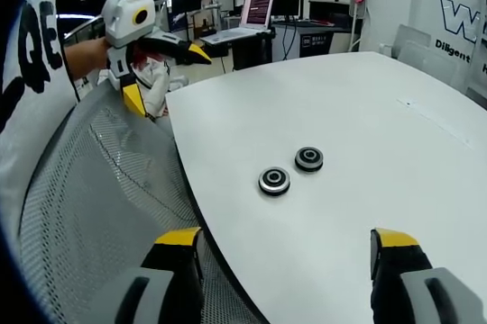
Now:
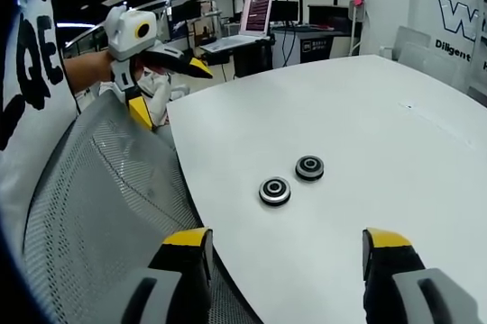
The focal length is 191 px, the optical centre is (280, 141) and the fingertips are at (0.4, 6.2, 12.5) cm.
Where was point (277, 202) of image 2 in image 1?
[276, 192]
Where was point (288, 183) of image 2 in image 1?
[287, 173]
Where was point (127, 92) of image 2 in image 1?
[122, 79]
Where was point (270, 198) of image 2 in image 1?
[269, 188]
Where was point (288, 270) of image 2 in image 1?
[287, 262]
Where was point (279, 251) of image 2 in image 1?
[278, 242]
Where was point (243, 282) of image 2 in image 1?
[242, 273]
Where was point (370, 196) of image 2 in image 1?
[369, 191]
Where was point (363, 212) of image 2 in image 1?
[363, 207]
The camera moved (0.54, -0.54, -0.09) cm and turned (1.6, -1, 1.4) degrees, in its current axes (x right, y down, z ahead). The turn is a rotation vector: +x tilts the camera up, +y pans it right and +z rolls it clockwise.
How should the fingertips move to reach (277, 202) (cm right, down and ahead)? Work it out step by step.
In image 1: (276, 192)
Lens distortion: small
Corrected for the turn = (276, 192) rotated by (-1.6, 1, -1.4) degrees = (281, 198)
Shift in x = 281 − 277 = 4 px, too small to triangulate
Depth ≈ 23.8 cm
Right of the camera ≈ -0.4 cm
Down from the camera ≈ 7.9 cm
From the fingertips = (right, down, depth) − fingertips = (-0.4, 7.9, 23.8) − (0.4, 6.2, 12.5) = (-0.8, 1.7, 11.3) cm
Between the fingers? no
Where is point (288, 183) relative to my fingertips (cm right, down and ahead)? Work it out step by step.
In image 1: (287, 173)
Lens distortion: small
Corrected for the turn = (287, 173) rotated by (-1.6, 1, -1.4) degrees = (291, 178)
Shift in y = 178 − 183 = -5 px, too small to triangulate
Depth ≈ 25.8 cm
Right of the camera = (x − centre x) × depth / focal length = (288 − 280) × 25.8 / 191 = 1.1 cm
Down from the camera = (y − centre y) × depth / focal length = (183 − 141) × 25.8 / 191 = 5.7 cm
From the fingertips = (right, down, depth) − fingertips = (1.1, 5.7, 25.8) − (0.4, 6.2, 12.5) = (0.7, -0.5, 13.3) cm
Between the fingers? no
